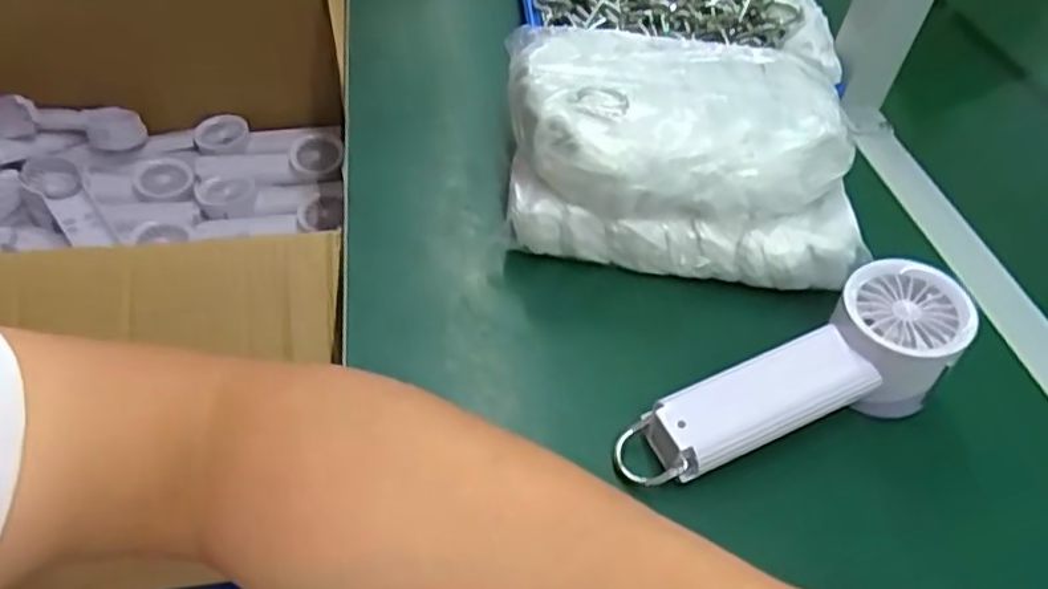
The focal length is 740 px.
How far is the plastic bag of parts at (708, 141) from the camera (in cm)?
47.8
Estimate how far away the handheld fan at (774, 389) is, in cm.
38.2
